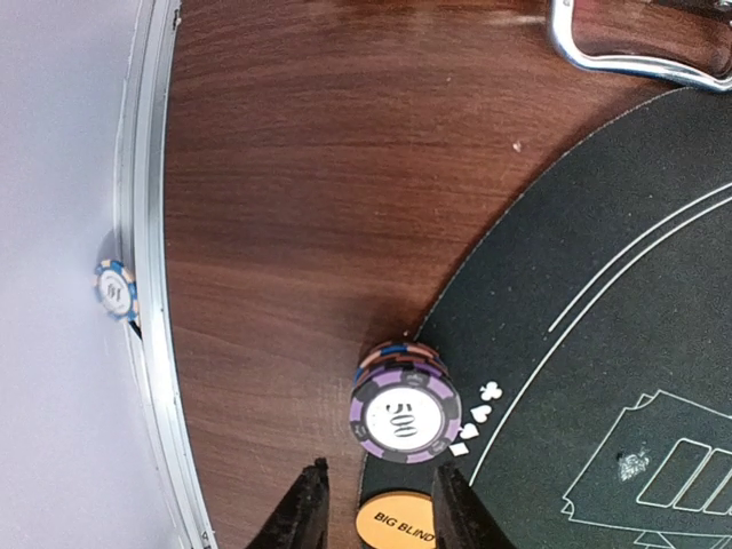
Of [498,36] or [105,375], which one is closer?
[498,36]

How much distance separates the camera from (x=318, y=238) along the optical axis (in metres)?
0.151

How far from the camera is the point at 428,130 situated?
13.7 cm

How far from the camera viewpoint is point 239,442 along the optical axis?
0.585 ft

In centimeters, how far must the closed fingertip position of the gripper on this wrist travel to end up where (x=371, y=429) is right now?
4.0

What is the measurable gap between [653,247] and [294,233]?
14.9 cm

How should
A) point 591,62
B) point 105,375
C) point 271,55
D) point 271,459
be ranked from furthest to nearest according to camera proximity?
point 105,375 > point 271,459 > point 271,55 > point 591,62

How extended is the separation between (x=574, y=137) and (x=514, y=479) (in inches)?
6.13

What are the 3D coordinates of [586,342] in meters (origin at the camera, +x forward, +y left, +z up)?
(0.144, -0.087, -0.024)

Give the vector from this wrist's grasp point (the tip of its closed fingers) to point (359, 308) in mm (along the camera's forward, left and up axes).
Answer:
(61, 8, 43)

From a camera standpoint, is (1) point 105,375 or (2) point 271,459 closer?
(2) point 271,459

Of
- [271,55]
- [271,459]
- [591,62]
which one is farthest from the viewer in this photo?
[271,459]

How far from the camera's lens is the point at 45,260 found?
0.149 meters

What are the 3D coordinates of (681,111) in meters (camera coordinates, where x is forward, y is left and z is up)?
(0.115, -0.127, 0.073)

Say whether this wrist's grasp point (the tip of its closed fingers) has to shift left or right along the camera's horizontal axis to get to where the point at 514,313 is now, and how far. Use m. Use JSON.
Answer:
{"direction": "right", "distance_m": 0.053}

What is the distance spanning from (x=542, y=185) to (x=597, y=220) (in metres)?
0.027

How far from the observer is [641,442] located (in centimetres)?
15.1

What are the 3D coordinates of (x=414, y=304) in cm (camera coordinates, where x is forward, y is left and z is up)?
(15.2, -1.5, -0.7)

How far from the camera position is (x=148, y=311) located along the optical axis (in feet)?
0.577

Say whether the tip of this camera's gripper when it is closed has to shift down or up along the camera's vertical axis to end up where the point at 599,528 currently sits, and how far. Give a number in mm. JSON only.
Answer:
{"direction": "down", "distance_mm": 88}

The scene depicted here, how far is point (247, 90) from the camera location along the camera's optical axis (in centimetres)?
14.1

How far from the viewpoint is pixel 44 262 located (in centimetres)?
14.9

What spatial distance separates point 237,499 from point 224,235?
0.490 ft

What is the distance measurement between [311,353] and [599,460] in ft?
0.492

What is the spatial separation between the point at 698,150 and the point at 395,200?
135 mm

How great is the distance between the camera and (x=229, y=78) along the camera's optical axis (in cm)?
14.0

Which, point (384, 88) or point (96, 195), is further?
point (96, 195)
